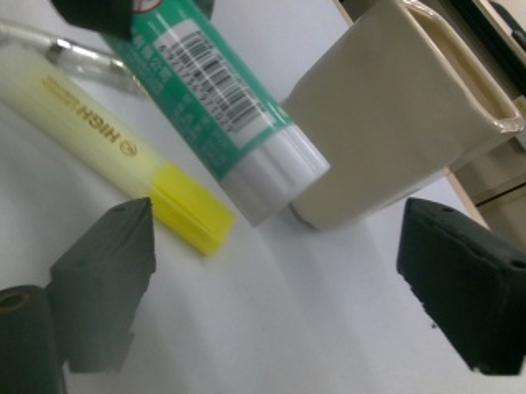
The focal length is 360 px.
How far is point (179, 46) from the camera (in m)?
0.082
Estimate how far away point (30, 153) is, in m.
0.140
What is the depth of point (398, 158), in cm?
15.9
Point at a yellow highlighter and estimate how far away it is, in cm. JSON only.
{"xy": [25, 81], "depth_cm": 13.7}
